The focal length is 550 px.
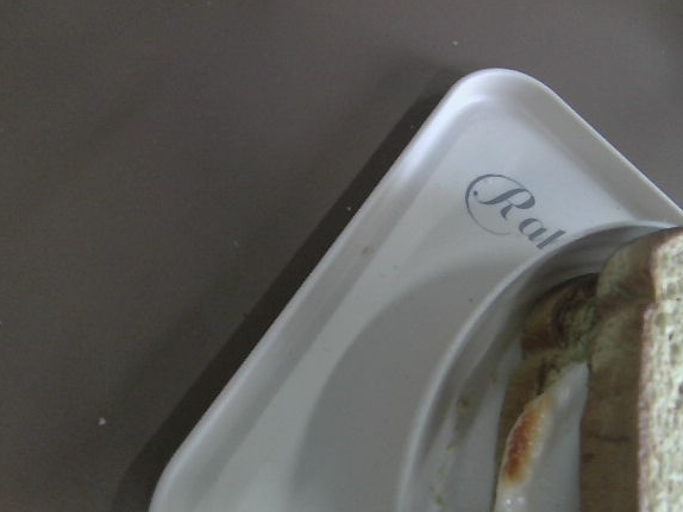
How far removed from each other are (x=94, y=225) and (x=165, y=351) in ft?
0.143

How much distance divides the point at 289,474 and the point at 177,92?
0.421ft

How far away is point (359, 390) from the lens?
0.592 ft

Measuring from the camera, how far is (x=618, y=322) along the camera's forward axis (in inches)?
5.96

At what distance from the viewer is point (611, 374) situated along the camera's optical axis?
0.147 metres

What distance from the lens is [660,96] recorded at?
26.2 centimetres

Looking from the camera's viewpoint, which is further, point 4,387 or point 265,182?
point 265,182

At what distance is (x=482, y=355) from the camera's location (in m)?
0.181

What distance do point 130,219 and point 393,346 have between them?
0.094m

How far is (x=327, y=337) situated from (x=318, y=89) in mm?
91

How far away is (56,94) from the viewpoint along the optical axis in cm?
17.3

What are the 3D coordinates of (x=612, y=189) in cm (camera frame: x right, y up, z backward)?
(11.5, 2.8, -23.3)

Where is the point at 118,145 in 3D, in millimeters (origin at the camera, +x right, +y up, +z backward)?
(-70, 35, -176)

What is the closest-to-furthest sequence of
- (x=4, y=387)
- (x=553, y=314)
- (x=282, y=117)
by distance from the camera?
(x=4, y=387) < (x=553, y=314) < (x=282, y=117)

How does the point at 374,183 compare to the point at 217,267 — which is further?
the point at 374,183

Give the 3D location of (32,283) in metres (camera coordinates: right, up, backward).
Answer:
(-0.088, -0.008, -0.159)

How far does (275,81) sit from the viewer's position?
19.8 centimetres

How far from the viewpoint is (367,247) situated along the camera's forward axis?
0.627ft

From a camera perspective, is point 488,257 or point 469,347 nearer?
point 469,347

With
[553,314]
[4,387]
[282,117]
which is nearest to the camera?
[4,387]

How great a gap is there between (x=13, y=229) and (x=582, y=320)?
0.168 m

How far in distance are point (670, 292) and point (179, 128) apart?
16.0 centimetres

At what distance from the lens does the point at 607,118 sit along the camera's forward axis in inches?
9.74
